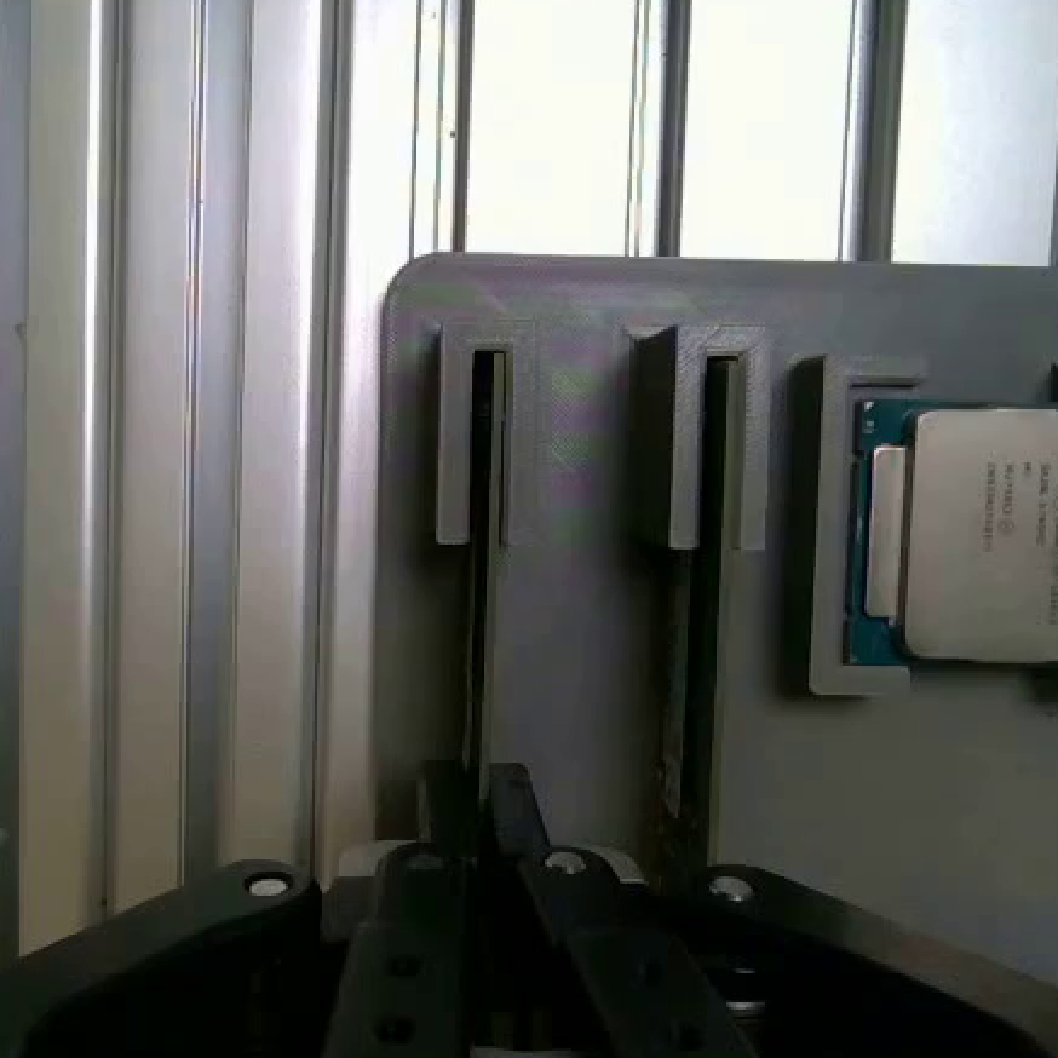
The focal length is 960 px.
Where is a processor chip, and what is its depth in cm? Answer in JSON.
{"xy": [1018, 490], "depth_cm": 15.6}
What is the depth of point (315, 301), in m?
0.18
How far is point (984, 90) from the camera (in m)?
0.17
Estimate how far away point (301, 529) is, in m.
0.18
